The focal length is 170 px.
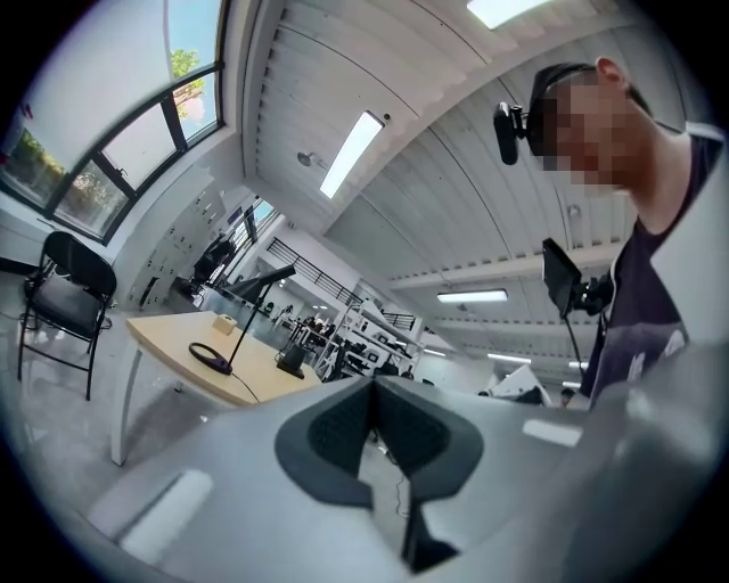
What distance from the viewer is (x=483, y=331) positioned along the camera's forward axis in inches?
145.66

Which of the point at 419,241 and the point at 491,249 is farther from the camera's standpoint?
the point at 419,241

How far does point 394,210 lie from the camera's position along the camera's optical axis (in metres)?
2.167

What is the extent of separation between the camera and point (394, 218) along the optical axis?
2.298m

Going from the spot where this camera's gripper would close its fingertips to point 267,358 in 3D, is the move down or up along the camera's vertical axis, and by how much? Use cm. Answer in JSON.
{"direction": "down", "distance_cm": 40.2}

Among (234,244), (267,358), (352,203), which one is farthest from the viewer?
(234,244)

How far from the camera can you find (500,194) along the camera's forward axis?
4.259ft

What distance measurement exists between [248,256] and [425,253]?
597.9 cm

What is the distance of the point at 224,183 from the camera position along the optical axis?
208.7 cm

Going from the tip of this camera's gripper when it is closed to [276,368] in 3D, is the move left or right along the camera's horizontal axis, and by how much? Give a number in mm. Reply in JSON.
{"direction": "left", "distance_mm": 585}

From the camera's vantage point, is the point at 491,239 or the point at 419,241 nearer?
the point at 491,239

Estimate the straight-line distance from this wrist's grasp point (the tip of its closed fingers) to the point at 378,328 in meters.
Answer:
3.642

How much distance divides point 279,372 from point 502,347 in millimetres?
5546

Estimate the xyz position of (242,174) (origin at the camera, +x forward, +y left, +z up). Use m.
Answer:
(2.342, 2.300, 2.129)

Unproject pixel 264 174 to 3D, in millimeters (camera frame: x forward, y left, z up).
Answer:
(2518, 1910, 2156)

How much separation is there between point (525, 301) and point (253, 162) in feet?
17.096

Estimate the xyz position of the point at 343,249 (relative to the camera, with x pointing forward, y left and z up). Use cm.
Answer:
(350.6, 52.8, 87.4)

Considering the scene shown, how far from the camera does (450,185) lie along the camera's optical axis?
1507 millimetres

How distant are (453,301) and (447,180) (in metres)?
1.933

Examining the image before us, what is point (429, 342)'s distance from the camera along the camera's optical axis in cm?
498.6

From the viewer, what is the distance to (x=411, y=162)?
58.42 inches

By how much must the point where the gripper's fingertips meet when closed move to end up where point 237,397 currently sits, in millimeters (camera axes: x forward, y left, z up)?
(327, 447, -303)

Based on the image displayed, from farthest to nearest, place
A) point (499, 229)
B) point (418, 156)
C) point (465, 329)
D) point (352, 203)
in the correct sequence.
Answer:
point (465, 329), point (352, 203), point (499, 229), point (418, 156)

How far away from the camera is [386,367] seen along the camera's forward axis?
112.77 inches

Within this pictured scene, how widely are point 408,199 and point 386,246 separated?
3.625 feet

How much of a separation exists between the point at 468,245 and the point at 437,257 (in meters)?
0.588

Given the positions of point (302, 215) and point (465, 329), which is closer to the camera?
point (302, 215)
